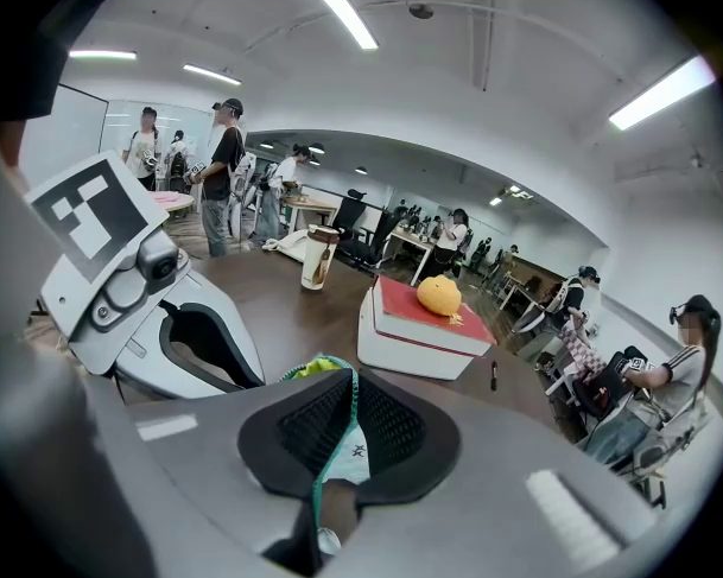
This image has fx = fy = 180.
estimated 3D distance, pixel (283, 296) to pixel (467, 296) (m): 4.2
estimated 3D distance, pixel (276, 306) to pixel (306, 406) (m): 0.4
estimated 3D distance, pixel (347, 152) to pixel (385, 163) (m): 1.3
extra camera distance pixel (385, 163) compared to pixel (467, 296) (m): 0.8
